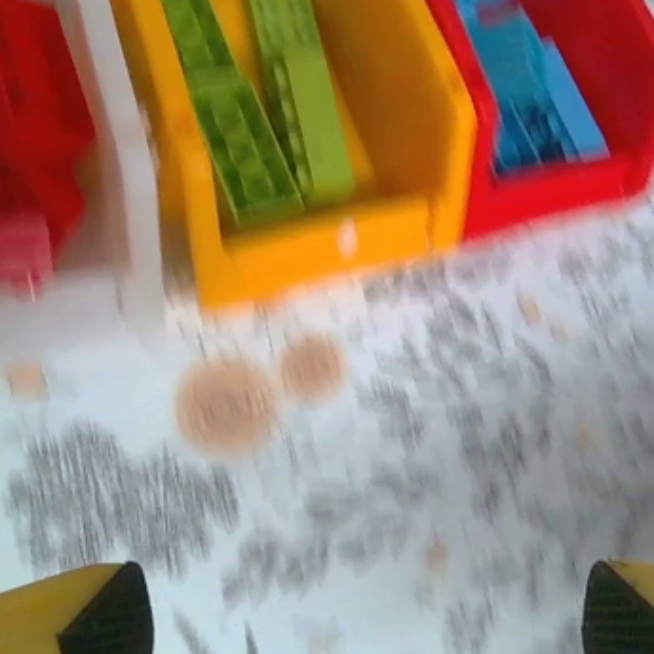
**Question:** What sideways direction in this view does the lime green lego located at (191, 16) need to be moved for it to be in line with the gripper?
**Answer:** right

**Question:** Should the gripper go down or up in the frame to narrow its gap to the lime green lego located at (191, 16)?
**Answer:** up

